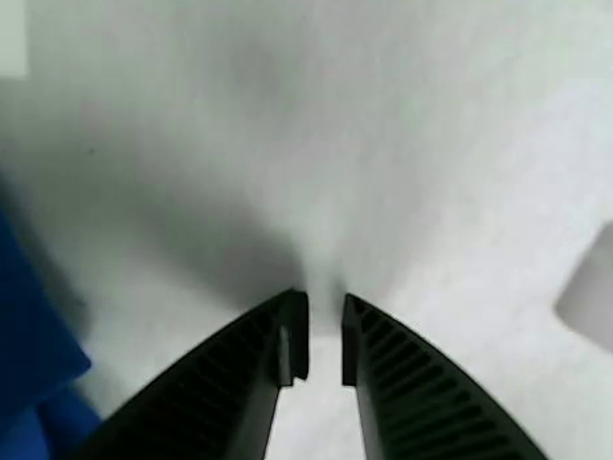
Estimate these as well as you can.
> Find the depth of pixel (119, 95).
11.8 cm.
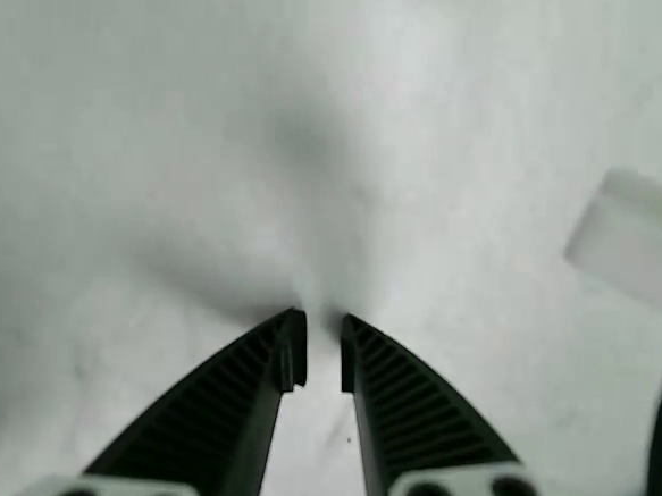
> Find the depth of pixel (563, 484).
17.5 cm.
